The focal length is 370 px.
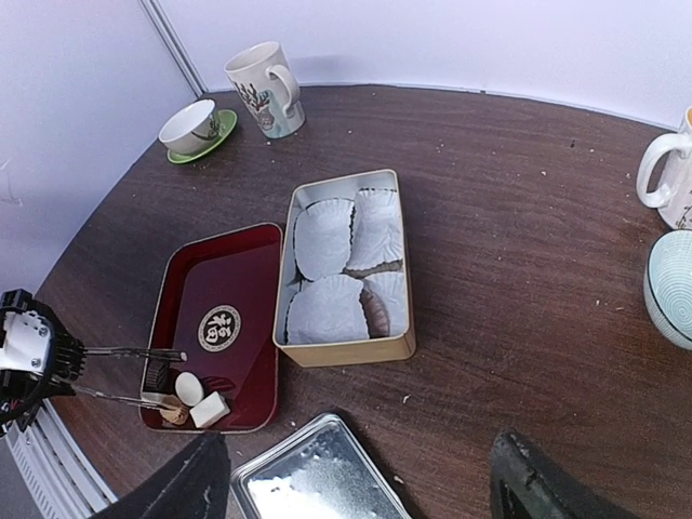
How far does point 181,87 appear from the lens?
0.796 m

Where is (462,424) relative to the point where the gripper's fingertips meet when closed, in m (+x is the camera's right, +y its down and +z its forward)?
(0.087, 0.079, 0.172)

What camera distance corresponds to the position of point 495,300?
317 millimetres

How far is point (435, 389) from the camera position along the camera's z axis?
0.287 meters

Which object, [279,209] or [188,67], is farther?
[188,67]

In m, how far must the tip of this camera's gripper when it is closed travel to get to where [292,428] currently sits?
0.233

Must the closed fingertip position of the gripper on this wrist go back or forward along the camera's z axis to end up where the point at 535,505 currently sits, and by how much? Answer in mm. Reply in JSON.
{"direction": "back", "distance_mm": 31}

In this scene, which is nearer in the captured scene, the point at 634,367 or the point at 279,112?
the point at 634,367

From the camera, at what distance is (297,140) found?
54.8 cm

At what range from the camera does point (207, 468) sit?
0.078 metres

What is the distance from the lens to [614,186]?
34.6cm

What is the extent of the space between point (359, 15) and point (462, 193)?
35.9 centimetres

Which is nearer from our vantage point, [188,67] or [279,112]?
[279,112]

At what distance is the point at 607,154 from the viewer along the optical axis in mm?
375

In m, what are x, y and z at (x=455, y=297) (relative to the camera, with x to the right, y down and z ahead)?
(0.096, 0.038, 0.330)

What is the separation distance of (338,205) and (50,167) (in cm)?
62.0

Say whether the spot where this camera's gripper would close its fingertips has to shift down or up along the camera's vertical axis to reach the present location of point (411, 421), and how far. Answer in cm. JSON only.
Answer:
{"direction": "down", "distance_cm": 7.9}

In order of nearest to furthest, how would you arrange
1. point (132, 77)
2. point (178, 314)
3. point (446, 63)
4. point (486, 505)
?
point (486, 505)
point (178, 314)
point (446, 63)
point (132, 77)

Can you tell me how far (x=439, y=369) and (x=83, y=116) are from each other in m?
0.806

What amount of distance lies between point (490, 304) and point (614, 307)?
0.402ft

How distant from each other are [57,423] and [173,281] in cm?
27.7

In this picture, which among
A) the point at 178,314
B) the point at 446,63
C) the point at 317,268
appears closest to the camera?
the point at 317,268

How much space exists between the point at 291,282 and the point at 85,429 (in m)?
0.336

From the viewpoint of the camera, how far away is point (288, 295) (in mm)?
346

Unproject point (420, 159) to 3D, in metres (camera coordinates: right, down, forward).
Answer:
(0.086, -0.123, 0.449)

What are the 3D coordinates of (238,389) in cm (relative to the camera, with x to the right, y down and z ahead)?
(-11.0, 12.9, 33.0)

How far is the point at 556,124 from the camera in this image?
0.426 metres
